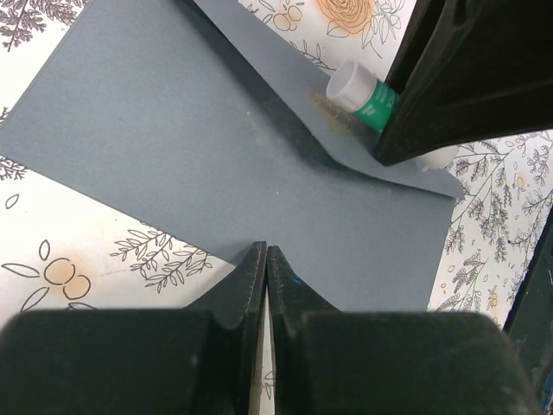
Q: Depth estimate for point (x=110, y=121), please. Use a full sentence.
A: Relative to the camera, point (x=110, y=121) sits at a depth of 5.1 inches.
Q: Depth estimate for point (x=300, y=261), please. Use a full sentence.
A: Relative to the camera, point (x=300, y=261) sits at a depth of 6.4 inches.
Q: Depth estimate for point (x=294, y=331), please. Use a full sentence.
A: Relative to the camera, point (x=294, y=331) sits at a depth of 1.5 inches.
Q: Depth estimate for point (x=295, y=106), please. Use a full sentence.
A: Relative to the camera, point (x=295, y=106) sits at a depth of 6.3 inches.
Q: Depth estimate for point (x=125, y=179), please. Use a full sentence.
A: Relative to the camera, point (x=125, y=179) sits at a depth of 5.1 inches.
